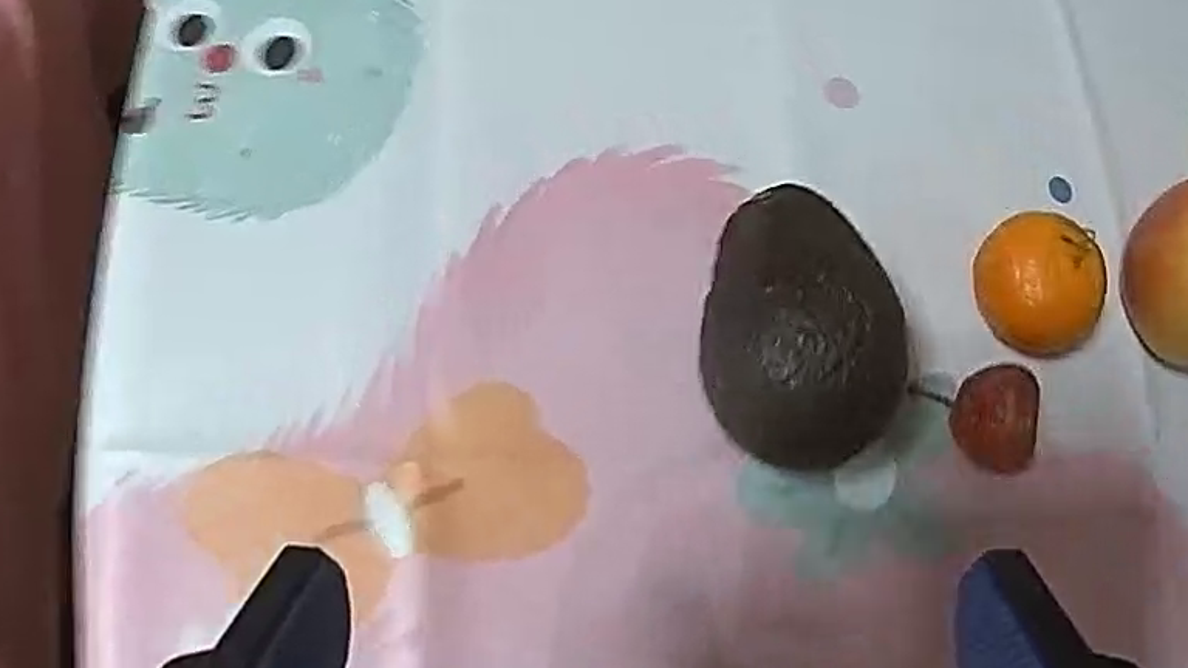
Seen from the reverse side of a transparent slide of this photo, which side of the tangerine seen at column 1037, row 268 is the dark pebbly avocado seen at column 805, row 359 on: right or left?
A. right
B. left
A. right
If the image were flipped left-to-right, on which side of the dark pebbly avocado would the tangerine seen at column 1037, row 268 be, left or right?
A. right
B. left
B. left
